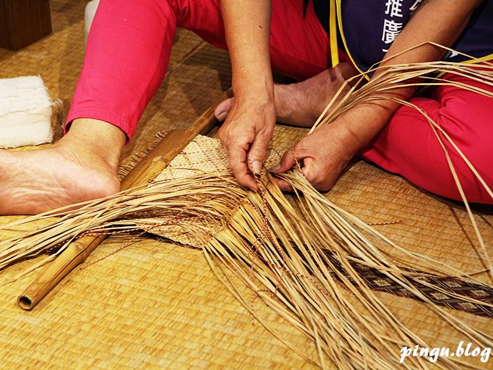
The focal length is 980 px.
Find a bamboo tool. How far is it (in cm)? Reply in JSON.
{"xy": [128, 181], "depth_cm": 151.4}
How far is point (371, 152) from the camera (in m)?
1.585
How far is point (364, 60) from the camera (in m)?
1.589
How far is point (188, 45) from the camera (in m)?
1.984
